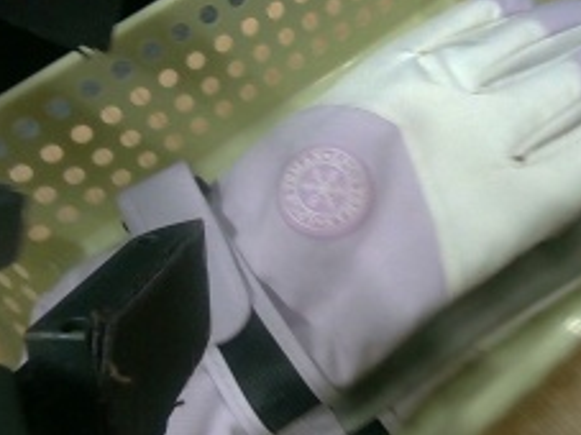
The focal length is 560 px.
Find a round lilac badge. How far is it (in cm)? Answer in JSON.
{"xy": [326, 195], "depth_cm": 17.4}
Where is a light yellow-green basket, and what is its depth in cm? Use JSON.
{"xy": [223, 57], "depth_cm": 26.3}
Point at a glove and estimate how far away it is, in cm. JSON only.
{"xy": [472, 134], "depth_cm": 18.0}
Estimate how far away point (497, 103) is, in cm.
18.5
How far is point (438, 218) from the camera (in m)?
0.171
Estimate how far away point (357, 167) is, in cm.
17.7
